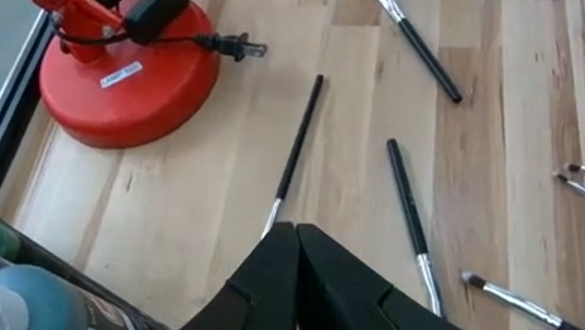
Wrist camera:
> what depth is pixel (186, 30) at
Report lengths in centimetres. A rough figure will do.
37cm
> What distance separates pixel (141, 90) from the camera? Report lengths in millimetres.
353mm
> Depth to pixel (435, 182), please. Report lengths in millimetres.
322mm
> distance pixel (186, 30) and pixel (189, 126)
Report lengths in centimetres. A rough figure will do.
8cm
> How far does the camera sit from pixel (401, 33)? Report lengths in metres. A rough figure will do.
0.38m
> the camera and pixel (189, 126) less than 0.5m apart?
yes
